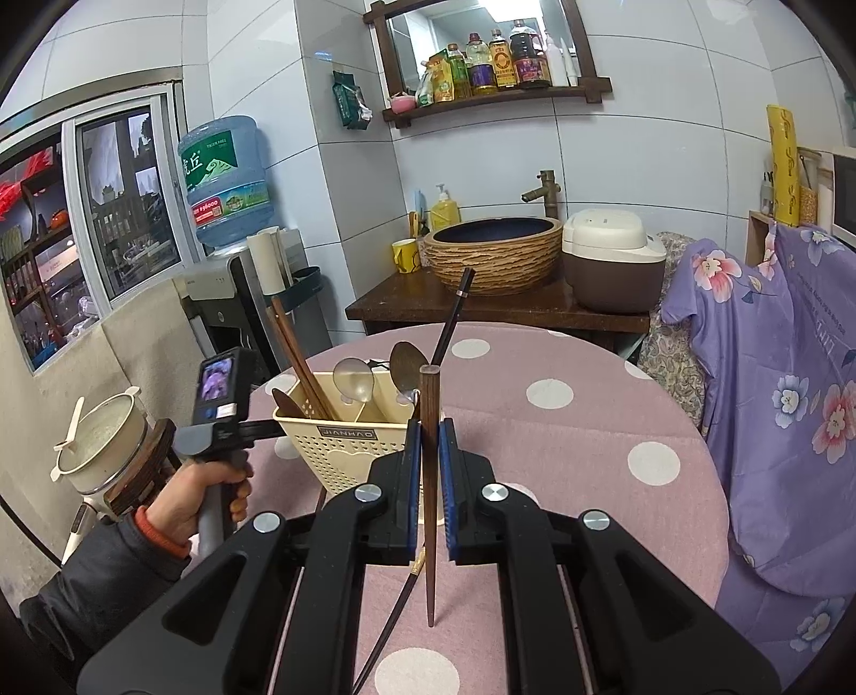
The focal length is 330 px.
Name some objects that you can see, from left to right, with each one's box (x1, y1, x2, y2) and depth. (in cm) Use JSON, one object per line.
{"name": "blue water bottle", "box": [178, 115, 274, 249], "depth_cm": 71.9}
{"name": "cream plastic utensil basket", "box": [273, 368, 413, 495], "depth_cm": 26.6}
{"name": "metal ladle", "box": [333, 358, 375, 403], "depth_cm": 30.4}
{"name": "metal ladle", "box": [390, 341, 428, 404], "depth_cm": 27.7}
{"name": "yellow mug", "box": [391, 238, 421, 274], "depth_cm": 108.0}
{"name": "brown wicker basin", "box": [425, 218, 562, 295], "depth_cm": 69.8}
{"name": "yellow soap bottle", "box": [429, 183, 461, 232], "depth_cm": 105.4}
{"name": "cooking oil bottle", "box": [447, 43, 472, 100], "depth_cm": 76.0}
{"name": "white brown rice cooker", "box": [562, 209, 666, 314], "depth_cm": 53.8}

